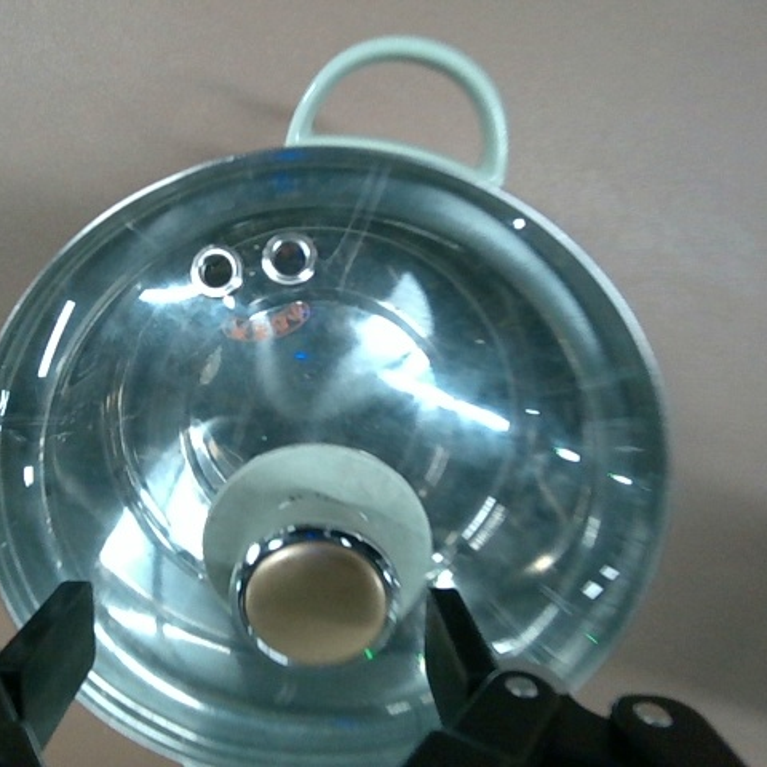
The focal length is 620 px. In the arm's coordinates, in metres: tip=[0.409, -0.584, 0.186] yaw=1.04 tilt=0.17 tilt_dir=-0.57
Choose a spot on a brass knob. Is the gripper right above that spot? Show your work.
Brass knob: at (317, 606)
Going straight down, the gripper lands at: (260, 624)
Offset right in the picture: about 0.015 m
Offset up in the picture: about 0.012 m
Picture right, in the arm's axes = (cos(yaw), sin(yaw)) = (cos(1.04), sin(1.04)) = (0.506, 0.862)
Picture up, in the arm's axes = (-sin(yaw), cos(yaw)) = (-0.862, 0.506)
Move = offset right * picture right + offset up * picture up = 0.015 * (0.506, 0.862) + 0.012 * (-0.862, 0.506) = (-0.003, 0.019) m
Goal = tip + move = (0.409, -0.584) + (-0.003, 0.019) = (0.406, -0.565) m
Distance to move = sqrt((-0.003)^2 + 0.019^2) = 0.019 m
Lined up (within 0.02 m)? 0.019 < 0.02, so yes
